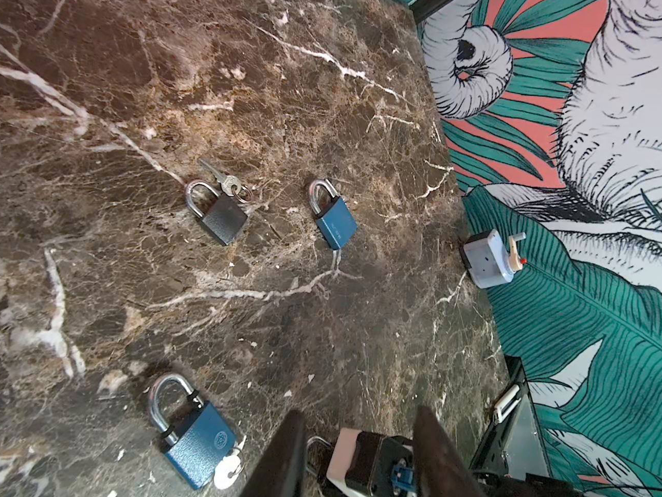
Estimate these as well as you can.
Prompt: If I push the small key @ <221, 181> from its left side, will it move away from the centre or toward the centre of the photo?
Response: Toward the centre

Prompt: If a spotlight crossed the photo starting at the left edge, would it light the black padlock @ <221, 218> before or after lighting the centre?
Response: Before

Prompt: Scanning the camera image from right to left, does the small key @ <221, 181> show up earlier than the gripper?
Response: No

